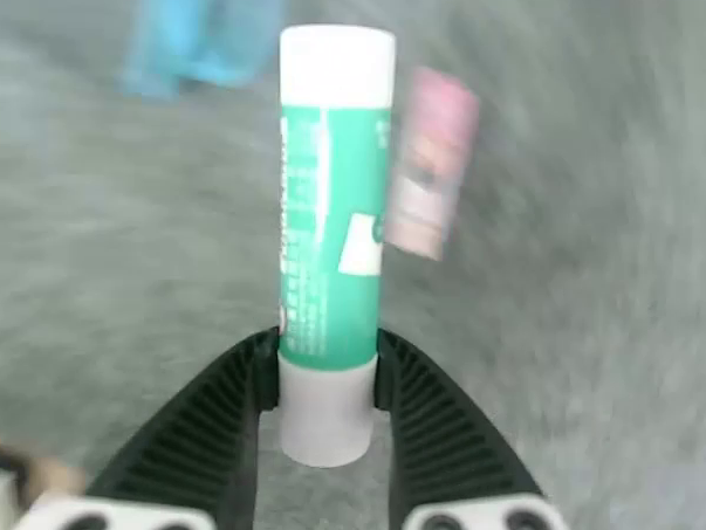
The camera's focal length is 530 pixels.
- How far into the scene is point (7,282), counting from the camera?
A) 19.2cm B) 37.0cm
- A
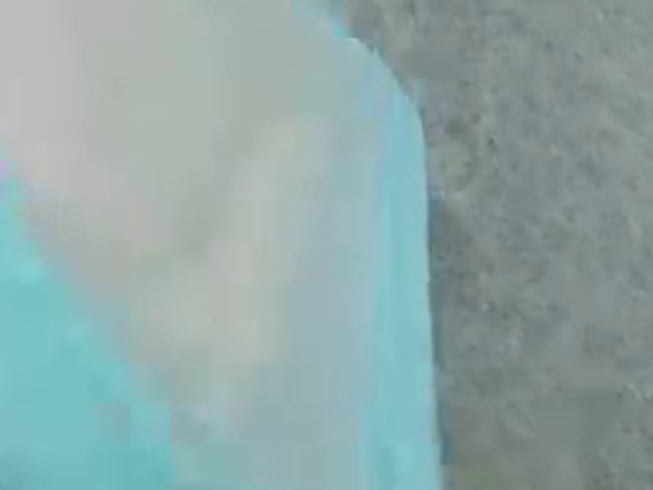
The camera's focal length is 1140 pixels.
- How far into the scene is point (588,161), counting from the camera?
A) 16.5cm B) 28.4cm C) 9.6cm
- B
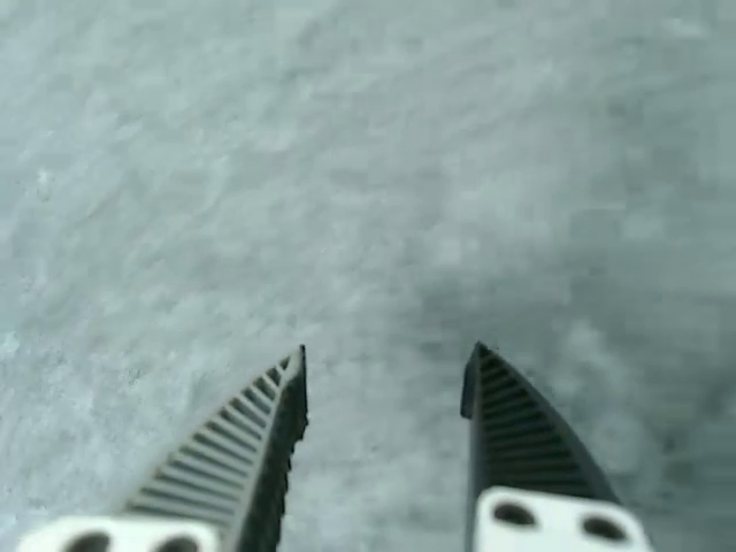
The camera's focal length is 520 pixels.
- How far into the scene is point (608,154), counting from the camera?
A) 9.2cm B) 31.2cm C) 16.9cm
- C
